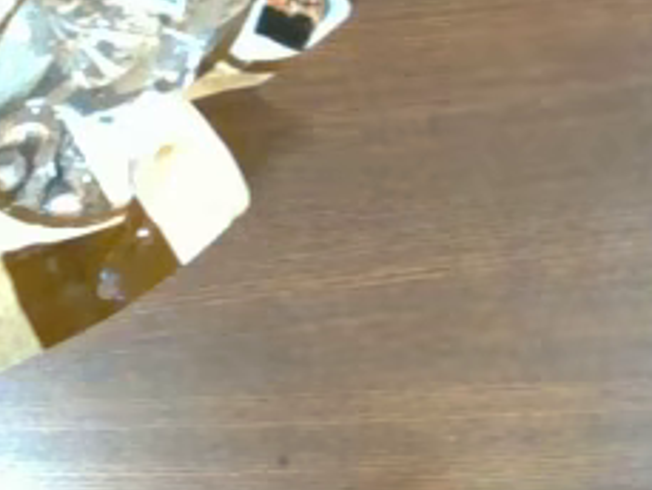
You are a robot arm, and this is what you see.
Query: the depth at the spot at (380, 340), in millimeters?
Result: Maybe 413 millimeters.
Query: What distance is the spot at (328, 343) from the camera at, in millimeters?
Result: It's roughly 414 millimeters from the lens.
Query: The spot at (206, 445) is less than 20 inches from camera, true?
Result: yep
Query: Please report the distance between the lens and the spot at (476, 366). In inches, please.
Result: Close to 16.3 inches.
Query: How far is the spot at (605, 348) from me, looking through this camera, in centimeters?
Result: Looks like 41.1 centimeters.
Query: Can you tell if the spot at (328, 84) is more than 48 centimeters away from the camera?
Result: nope
